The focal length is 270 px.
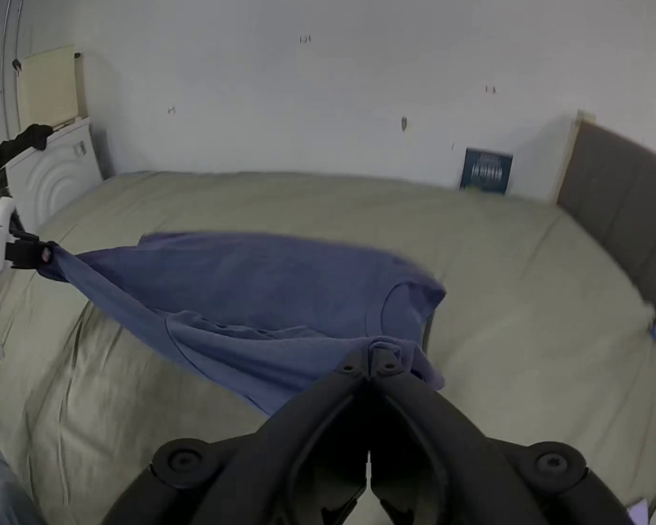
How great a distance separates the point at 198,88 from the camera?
2.801 feet

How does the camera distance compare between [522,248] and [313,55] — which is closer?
[522,248]

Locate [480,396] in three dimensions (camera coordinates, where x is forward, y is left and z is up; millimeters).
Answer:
(268, -179, -170)

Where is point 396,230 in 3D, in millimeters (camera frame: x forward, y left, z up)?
(566, -149, 70)

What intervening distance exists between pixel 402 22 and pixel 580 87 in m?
0.638

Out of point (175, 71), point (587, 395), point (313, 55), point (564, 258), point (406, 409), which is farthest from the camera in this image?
point (175, 71)

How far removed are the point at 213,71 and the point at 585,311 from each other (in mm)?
1298

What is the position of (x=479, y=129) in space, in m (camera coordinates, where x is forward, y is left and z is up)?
(0.700, -0.480, 0.432)

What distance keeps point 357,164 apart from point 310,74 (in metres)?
0.356

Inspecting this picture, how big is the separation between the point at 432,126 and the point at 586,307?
693 mm

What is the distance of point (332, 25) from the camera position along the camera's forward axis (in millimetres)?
620

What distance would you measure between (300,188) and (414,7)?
66.6 cm

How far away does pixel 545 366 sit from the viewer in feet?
0.886

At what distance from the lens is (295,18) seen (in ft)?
2.056

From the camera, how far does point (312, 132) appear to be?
868mm

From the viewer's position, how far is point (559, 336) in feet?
0.972

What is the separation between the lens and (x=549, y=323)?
12.56 inches

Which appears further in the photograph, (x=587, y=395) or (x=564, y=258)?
(x=564, y=258)

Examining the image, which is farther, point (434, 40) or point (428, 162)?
point (428, 162)

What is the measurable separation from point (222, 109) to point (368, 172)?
62.3 cm

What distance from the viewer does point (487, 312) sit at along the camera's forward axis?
365 mm

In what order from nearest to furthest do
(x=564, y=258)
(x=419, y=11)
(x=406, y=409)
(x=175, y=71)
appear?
(x=406, y=409) → (x=564, y=258) → (x=419, y=11) → (x=175, y=71)

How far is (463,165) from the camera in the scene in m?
0.793
